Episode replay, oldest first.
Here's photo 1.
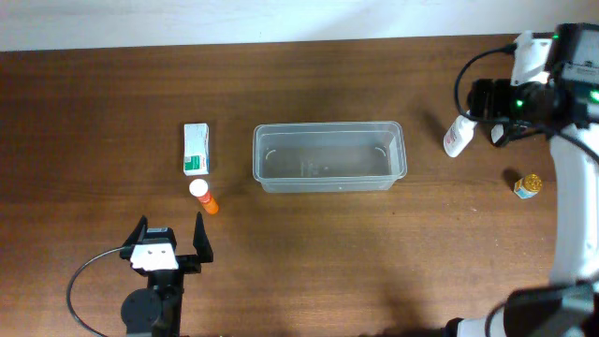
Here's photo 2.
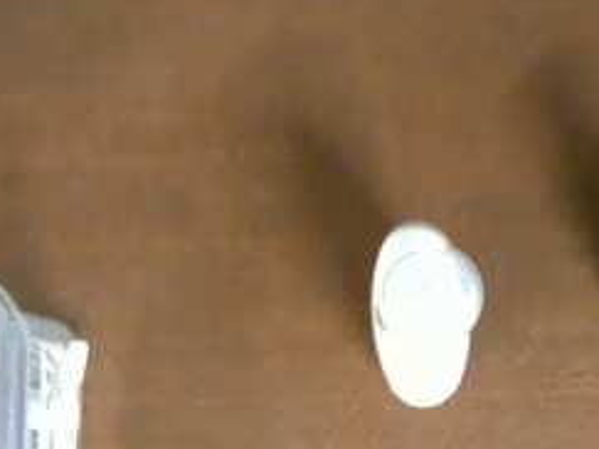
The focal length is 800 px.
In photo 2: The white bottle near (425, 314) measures 0.033 meters across.
